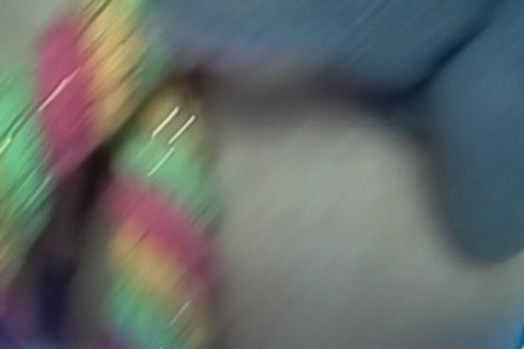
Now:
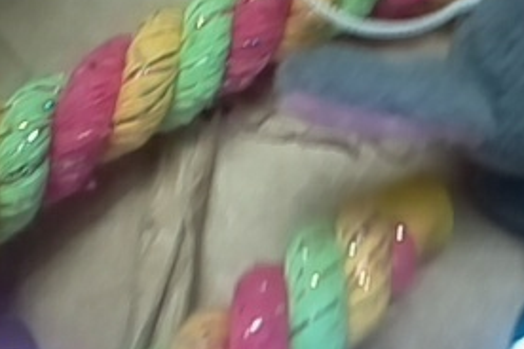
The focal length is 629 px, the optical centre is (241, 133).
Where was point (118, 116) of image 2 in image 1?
moved
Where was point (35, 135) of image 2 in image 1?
moved
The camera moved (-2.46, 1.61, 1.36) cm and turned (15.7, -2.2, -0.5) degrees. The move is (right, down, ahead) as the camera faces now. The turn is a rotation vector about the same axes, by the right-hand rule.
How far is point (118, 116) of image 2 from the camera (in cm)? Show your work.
In image 1: it moved, so can't triangulate
Depth by eye ≈ 10.5 cm
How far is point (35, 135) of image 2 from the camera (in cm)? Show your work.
In image 1: it moved, so can't triangulate
Depth by eye ≈ 10.1 cm
